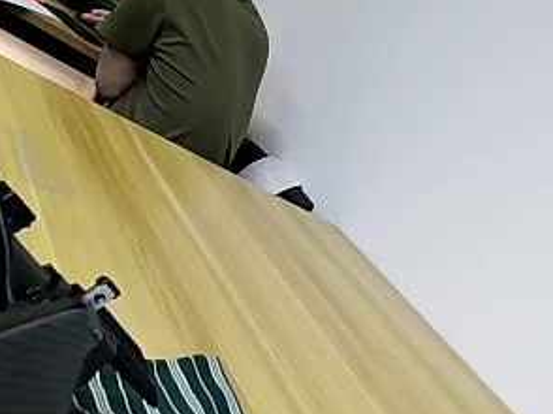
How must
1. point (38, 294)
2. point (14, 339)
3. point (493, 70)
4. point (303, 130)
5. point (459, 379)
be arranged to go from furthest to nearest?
point (303, 130), point (493, 70), point (459, 379), point (38, 294), point (14, 339)

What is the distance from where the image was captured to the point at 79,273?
1.661ft

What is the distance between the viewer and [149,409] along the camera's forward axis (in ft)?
1.30

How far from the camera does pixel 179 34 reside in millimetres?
1164

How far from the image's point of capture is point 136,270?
568 millimetres

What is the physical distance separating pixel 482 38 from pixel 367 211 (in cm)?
39.5

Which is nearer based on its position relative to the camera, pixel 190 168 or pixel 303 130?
pixel 190 168

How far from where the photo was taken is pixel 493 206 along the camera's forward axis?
0.93 metres

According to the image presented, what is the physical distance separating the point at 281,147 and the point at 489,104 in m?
0.56

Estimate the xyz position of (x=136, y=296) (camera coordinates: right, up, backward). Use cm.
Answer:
(-12.3, -8.1, -52.7)

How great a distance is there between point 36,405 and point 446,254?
94.3 cm

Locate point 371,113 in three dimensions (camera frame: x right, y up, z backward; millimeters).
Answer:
(205, 199, -1231)

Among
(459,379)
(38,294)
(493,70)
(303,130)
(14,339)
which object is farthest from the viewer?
(303,130)

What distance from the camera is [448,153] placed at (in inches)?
40.98

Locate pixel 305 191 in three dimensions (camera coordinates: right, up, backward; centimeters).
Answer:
(6.7, 3.5, -130.3)

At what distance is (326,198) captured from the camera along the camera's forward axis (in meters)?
1.25

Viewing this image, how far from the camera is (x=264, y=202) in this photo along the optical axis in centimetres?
100.9

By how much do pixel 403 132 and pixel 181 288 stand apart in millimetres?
697

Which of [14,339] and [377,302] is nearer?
[14,339]

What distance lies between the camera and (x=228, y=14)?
120.0cm

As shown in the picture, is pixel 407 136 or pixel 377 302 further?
pixel 407 136

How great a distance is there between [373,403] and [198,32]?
826 mm

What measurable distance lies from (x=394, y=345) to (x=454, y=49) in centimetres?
64.5
